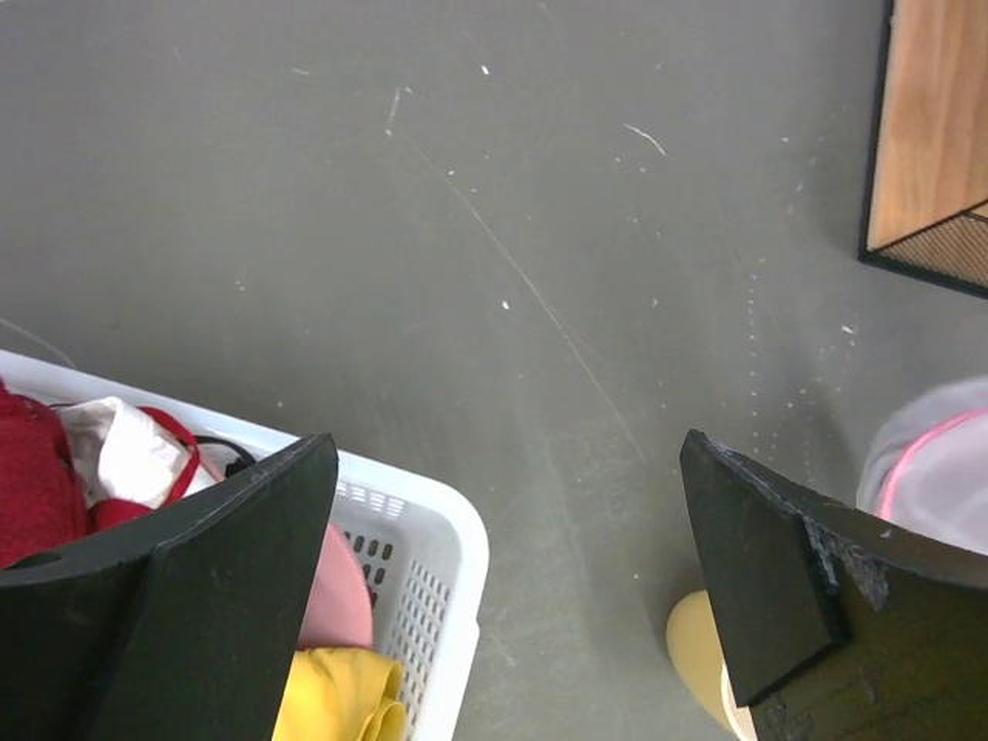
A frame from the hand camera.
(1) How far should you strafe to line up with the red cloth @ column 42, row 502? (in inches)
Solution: 7.1 to the left
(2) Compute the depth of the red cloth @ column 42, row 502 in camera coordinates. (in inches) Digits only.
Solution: 9.2
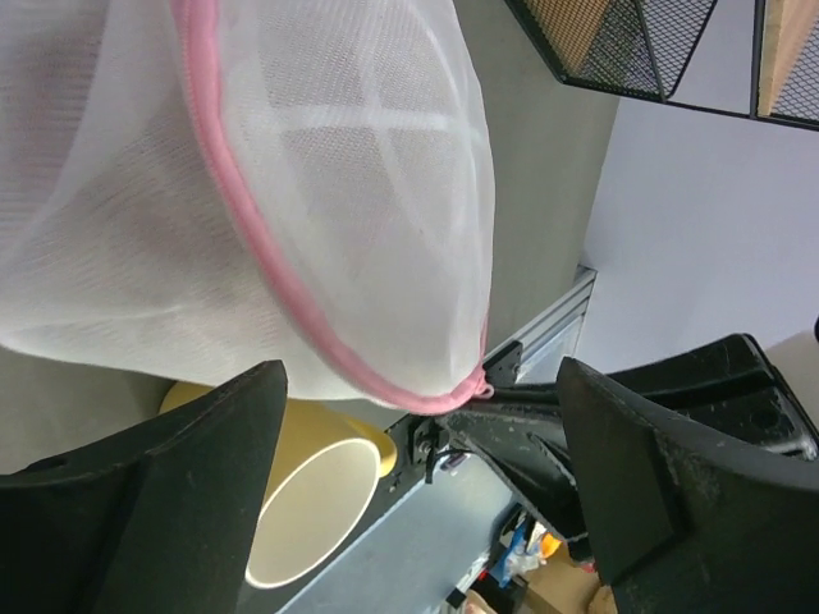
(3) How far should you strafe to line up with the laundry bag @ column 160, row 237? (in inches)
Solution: 3.0 to the left
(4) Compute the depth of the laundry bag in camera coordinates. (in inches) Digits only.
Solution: 5.8
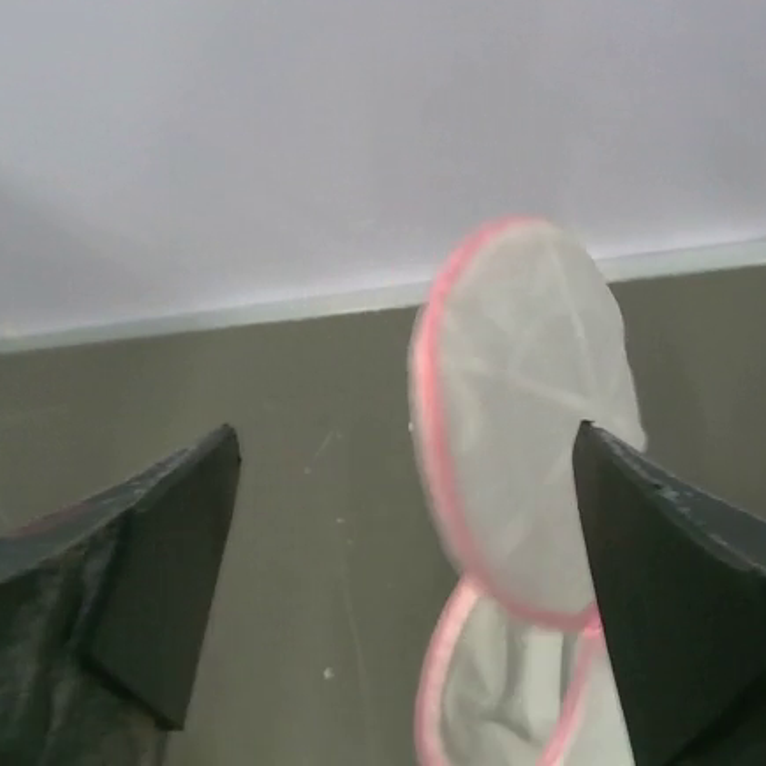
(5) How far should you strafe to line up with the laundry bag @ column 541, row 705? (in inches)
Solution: 2.9 to the right
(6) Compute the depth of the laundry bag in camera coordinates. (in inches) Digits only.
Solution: 15.6
